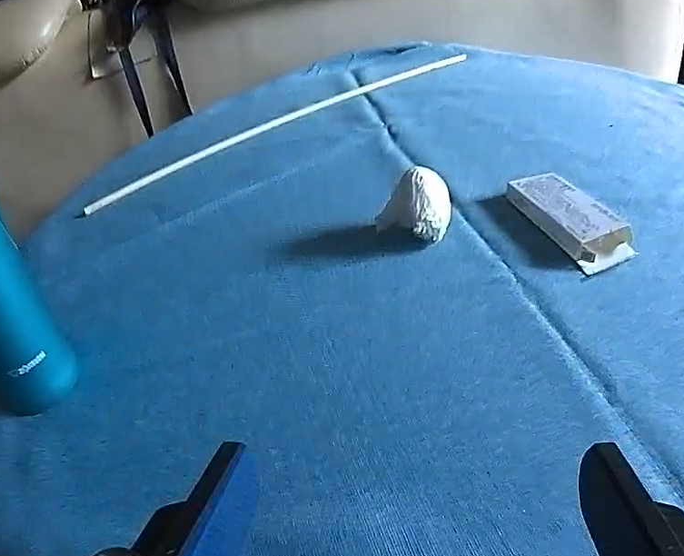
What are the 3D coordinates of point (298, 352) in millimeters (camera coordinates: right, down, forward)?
(-27, 44, 335)

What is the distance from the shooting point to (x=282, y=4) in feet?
2.459

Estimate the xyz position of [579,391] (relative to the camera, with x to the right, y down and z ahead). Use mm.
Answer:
(126, 60, 274)

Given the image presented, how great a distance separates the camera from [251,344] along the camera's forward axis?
347 millimetres

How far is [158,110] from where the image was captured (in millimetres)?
809

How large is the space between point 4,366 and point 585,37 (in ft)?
2.960

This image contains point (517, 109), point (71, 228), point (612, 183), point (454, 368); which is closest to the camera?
point (454, 368)

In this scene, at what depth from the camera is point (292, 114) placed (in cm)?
65.9

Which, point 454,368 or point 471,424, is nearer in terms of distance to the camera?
point 471,424

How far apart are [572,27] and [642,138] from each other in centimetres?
39.8

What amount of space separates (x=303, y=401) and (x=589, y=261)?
0.694ft

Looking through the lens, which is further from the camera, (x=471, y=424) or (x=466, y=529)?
(x=471, y=424)

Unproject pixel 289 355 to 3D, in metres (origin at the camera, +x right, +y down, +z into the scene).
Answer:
(-0.032, 0.046, 0.333)

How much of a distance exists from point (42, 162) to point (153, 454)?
709 mm

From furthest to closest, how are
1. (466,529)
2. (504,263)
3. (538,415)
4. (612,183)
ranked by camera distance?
(612,183), (504,263), (538,415), (466,529)

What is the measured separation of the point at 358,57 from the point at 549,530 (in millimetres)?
738

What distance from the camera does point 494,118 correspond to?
0.571 metres

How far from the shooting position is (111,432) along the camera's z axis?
0.305 meters

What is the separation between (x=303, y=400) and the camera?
0.996 feet

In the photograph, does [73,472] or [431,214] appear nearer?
[73,472]

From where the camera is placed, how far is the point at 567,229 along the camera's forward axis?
14.31 inches

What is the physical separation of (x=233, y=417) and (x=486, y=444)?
0.453ft

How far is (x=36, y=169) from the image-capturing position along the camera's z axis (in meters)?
0.811
